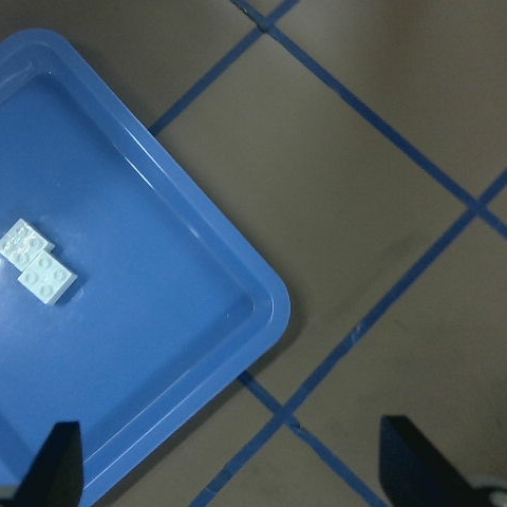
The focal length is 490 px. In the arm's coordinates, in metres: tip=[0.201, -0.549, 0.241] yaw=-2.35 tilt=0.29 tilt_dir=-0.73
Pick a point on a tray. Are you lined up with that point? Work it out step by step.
Tray: pixel (173, 303)
Going straight down, the gripper lands at: (213, 380)
Gap right in the picture ≈ -0.031 m
Gap up in the picture ≈ 0.061 m
Picture right, in the arm's axes = (cos(yaw), sin(yaw)) = (cos(-2.35), sin(-2.35)) = (-0.703, -0.711)
Picture up, in the arm's axes = (-sin(yaw), cos(yaw)) = (0.711, -0.703)
Move = gap right × picture right + gap up × picture up = -0.031 × (-0.703, -0.711) + 0.061 × (0.711, -0.703) = (0.065, -0.021) m
Target = tip + move = (0.201, -0.549) + (0.065, -0.021) = (0.266, -0.570) m
Distance to move = √(0.065² + (-0.021)²) = 0.068 m
Lined up (within 0.02 m)? 0.068 ≥ 0.02, so no
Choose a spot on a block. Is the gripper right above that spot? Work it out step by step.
Block: pixel (47, 279)
Going straight down, the gripper lands at: (213, 380)
Gap right in the picture ≈ -0.131 m
Gap up in the picture ≈ 0.081 m
Picture right, in the arm's axes = (cos(yaw), sin(yaw)) = (cos(-2.35), sin(-2.35)) = (-0.703, -0.711)
Picture up, in the arm's axes = (-sin(yaw), cos(yaw)) = (0.711, -0.703)
Move = gap right × picture right + gap up × picture up = -0.131 × (-0.703, -0.711) + 0.081 × (0.711, -0.703) = (0.150, 0.036) m
Target = tip + move = (0.201, -0.549) + (0.150, 0.036) = (0.351, -0.513) m
Distance to move = √(0.150² + 0.036²) = 0.154 m
Lined up (within 0.02 m)? 0.154 ≥ 0.02, so no
